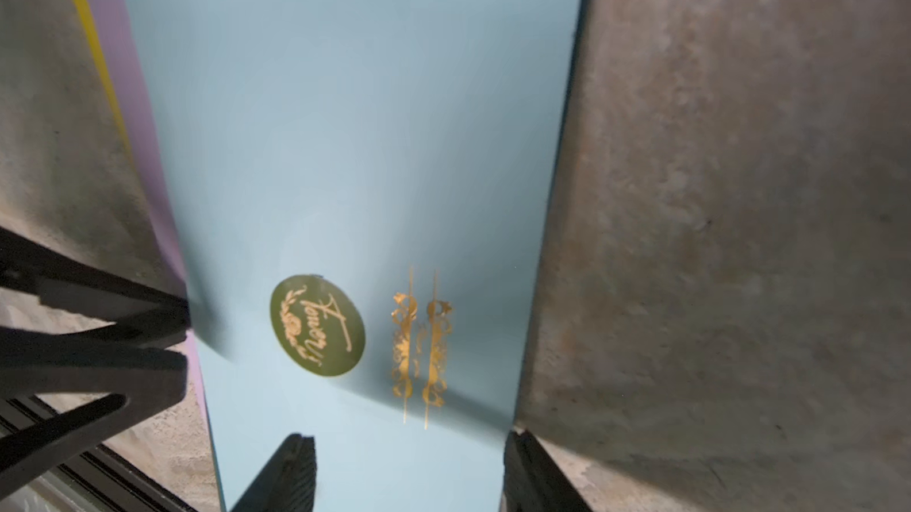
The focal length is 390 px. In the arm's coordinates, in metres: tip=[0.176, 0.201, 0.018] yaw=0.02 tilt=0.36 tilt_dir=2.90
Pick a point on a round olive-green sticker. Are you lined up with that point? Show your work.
Round olive-green sticker: at (313, 314)
Going straight down, the gripper lands at: (428, 396)
Offset right in the image ≈ -0.036 m
Offset up in the image ≈ 0.019 m
Image right, in the arm's axes = (cos(yaw), sin(yaw)) = (cos(0.02), sin(0.02)) = (1.000, 0.020)
Image up, in the arm's axes = (-sin(yaw), cos(yaw)) = (-0.020, 1.000)
Move = offset right × image right + offset up × image up = -0.036 × (1.000, 0.020) + 0.019 × (-0.020, 1.000) = (-0.036, 0.018) m
Target = tip + move = (0.176, 0.201) + (-0.036, 0.018) = (0.140, 0.219) m
Length of the move = √((-0.036)² + 0.018²) = 0.040 m
Lined up (within 0.02 m)? 0.040 ≥ 0.02, so no
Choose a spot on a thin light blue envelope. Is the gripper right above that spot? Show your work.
Thin light blue envelope: at (355, 31)
Going straight down, the gripper lands at: (428, 396)
Offset right in the image ≈ -0.018 m
Offset up in the image ≈ 0.089 m
Image right, in the arm's axes = (cos(yaw), sin(yaw)) = (cos(0.02), sin(0.02)) = (1.000, 0.020)
Image up, in the arm's axes = (-sin(yaw), cos(yaw)) = (-0.020, 1.000)
Move = offset right × image right + offset up × image up = -0.018 × (1.000, 0.020) + 0.089 × (-0.020, 1.000) = (-0.020, 0.089) m
Target = tip + move = (0.176, 0.201) + (-0.020, 0.089) = (0.156, 0.290) m
Length of the move = √((-0.020)² + 0.089²) = 0.091 m
Lined up (within 0.02 m)? 0.091 ≥ 0.02, so no
